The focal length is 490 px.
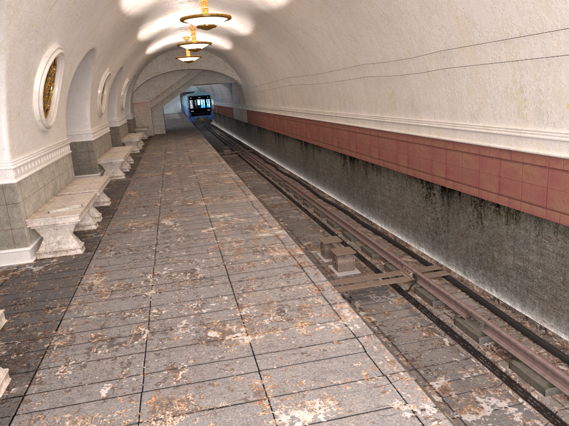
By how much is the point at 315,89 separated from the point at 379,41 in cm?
472

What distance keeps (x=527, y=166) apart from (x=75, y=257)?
5.34 meters

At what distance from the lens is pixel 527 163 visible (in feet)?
17.7

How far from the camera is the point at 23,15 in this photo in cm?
518

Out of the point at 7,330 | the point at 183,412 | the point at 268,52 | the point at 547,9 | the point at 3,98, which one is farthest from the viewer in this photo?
the point at 268,52

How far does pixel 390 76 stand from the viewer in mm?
8227

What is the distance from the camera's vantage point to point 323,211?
36.6ft

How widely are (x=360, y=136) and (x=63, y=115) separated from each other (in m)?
5.63

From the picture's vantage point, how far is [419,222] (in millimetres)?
8280

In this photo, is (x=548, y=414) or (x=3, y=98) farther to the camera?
(x=3, y=98)

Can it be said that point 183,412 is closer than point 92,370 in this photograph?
Yes

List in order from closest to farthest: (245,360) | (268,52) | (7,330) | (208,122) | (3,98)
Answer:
1. (245,360)
2. (7,330)
3. (3,98)
4. (268,52)
5. (208,122)

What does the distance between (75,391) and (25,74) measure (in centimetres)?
437

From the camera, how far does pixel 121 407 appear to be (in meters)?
2.99

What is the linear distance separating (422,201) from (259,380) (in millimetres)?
5614

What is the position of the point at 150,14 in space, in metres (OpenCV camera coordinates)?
(-3.19, -4.72, 11.70)

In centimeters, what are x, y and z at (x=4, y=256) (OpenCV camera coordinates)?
(-333, 52, 585)

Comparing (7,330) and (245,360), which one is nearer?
(245,360)

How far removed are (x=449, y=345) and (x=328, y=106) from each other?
7630mm

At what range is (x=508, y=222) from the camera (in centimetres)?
599

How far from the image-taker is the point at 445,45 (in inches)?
250

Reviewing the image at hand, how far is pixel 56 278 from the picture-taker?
5300 millimetres

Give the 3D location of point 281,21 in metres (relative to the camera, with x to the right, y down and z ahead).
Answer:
(-0.07, -4.46, 11.44)
